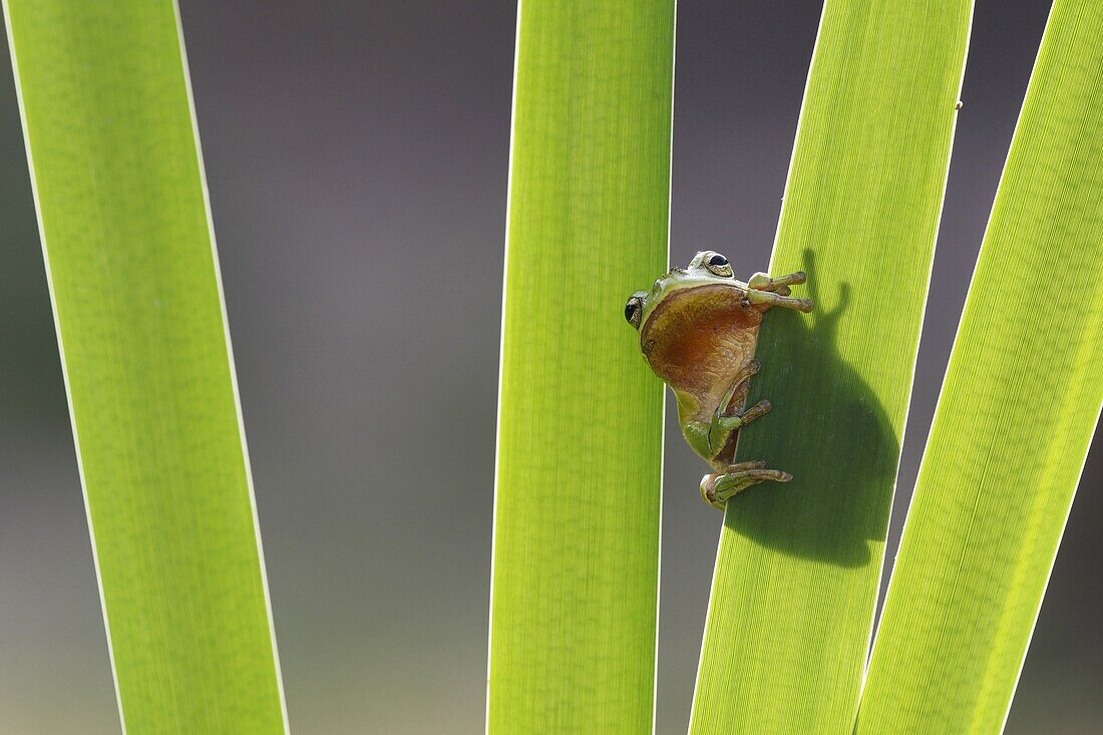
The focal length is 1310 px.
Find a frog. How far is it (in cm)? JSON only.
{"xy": [713, 359], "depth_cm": 19.2}
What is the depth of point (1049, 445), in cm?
16.7
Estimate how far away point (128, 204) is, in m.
0.168
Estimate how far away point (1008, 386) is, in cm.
16.6
